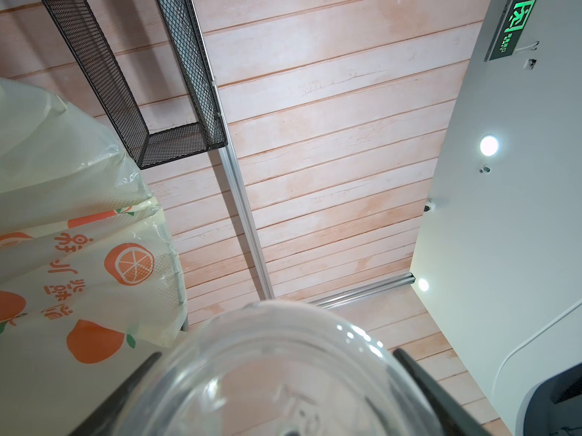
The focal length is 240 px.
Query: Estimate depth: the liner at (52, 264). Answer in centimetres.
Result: 24.9 cm
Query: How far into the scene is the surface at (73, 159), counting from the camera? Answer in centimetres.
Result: 19.8 cm
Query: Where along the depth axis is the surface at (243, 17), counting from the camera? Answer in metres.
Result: 0.393 m
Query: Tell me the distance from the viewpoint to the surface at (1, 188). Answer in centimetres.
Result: 18.9 cm
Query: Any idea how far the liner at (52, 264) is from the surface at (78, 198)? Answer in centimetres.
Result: 8.1 cm
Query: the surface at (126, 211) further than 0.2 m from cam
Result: yes
